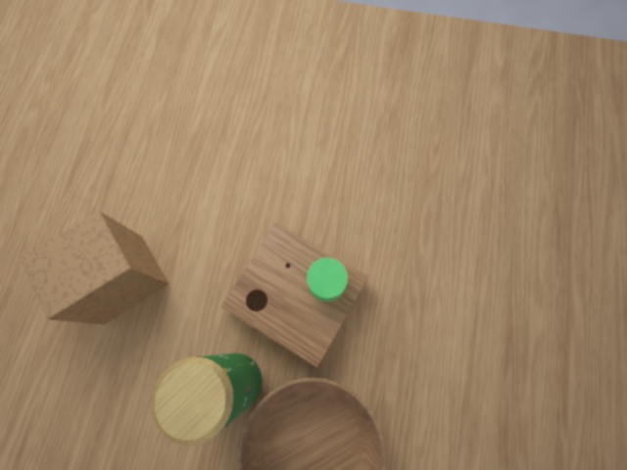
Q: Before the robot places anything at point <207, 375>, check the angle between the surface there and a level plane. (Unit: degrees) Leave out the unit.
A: 0
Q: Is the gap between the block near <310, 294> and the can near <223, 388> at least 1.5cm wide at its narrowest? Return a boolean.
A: True
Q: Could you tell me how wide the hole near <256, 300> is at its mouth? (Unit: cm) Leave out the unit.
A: 2.1
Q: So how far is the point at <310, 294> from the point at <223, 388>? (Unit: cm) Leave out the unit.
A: 13.6
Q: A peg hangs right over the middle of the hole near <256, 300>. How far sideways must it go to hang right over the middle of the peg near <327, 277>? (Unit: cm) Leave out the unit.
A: 6.8
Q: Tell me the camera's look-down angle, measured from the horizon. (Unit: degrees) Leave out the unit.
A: 74
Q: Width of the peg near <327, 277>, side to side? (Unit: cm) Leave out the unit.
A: 3.5
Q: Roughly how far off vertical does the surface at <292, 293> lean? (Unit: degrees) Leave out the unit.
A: 90
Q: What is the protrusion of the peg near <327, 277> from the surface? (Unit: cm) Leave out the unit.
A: 3.1
